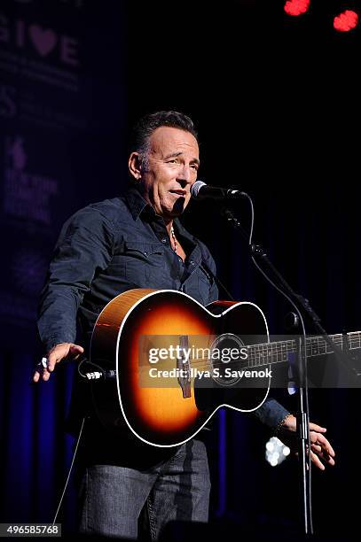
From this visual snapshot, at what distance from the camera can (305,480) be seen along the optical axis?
4.30 m

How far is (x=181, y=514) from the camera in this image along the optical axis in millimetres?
4812

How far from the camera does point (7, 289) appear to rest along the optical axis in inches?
359

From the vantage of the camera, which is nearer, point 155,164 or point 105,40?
point 155,164

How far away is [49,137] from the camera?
975cm

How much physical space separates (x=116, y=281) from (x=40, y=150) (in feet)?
15.9

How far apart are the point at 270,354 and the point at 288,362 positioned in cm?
19

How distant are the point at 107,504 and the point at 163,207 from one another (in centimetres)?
149

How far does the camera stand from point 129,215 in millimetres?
5293

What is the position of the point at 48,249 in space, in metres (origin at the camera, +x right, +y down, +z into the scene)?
(-0.90, -0.15, 9.56)

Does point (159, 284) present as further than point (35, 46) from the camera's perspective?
No

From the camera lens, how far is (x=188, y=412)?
4785mm

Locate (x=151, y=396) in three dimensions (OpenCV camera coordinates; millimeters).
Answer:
(-95, 409, 4559)

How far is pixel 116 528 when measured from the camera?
174 inches

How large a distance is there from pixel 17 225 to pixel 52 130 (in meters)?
0.89

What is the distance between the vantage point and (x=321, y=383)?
16.5 feet

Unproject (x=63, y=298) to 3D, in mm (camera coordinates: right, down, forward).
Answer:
(-374, 86, 4477)

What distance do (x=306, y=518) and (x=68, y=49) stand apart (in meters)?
6.62

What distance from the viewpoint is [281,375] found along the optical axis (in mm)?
5168

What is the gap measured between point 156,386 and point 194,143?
1.46 m

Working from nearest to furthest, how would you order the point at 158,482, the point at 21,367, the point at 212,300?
the point at 158,482, the point at 212,300, the point at 21,367

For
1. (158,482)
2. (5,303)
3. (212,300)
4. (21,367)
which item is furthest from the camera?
(21,367)

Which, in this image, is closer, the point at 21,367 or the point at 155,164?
the point at 155,164
